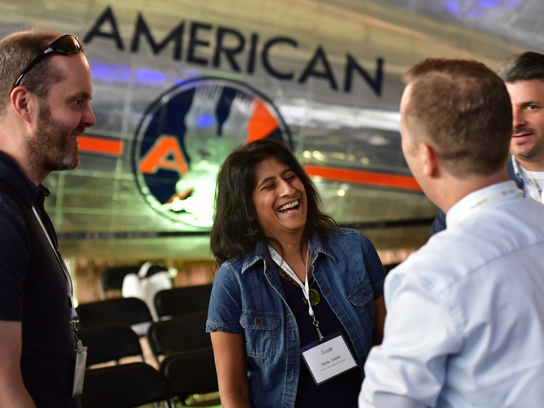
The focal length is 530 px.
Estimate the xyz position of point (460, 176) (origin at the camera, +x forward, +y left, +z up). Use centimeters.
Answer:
(103, -37, 5)

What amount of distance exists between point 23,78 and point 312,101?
12.4ft

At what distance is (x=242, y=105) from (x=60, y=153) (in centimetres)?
334

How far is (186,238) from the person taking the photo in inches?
188

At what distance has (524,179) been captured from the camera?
81.5 inches

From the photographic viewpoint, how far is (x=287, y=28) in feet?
16.1

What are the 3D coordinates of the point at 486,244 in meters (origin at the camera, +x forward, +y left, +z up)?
(0.94, -0.38, -0.07)

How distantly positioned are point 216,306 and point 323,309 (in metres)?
0.36

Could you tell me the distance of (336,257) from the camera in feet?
6.03

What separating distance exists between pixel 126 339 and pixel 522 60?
265 cm

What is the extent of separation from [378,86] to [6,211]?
4.46 metres

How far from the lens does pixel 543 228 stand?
3.32ft

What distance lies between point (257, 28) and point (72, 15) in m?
1.57

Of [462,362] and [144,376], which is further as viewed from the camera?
[144,376]

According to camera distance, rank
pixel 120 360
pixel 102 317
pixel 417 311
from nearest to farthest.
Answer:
pixel 417 311 → pixel 102 317 → pixel 120 360

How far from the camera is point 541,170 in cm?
204

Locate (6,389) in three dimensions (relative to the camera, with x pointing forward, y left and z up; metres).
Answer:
(1.18, 0.59, -0.41)

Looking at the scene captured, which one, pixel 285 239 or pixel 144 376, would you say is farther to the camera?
pixel 144 376

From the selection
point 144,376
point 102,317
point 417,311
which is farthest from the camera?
point 102,317

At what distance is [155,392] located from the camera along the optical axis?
2.72 metres

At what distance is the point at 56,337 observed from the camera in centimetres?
136

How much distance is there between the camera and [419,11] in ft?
17.6

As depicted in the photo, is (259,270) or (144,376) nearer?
(259,270)
